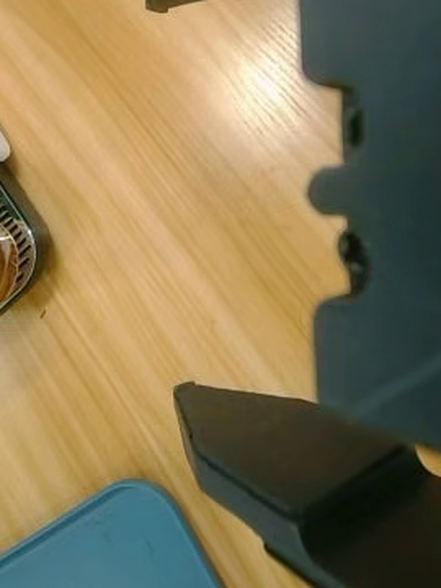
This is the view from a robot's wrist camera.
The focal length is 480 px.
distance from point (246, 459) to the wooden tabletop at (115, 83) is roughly 30.9 centimeters
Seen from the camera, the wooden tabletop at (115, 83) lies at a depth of 33.1 centimeters.
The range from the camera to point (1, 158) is 34.0 centimeters.
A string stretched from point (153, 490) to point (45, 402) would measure 9.7 centimeters.
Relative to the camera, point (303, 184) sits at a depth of 29.9 centimeters.
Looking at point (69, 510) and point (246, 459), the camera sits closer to point (246, 459).
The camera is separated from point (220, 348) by 31.8 centimeters.
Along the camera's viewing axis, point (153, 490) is 32.3 centimeters out.
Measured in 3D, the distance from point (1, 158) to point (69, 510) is 24.2 centimeters.
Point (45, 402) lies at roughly 35.4 centimeters from the camera.
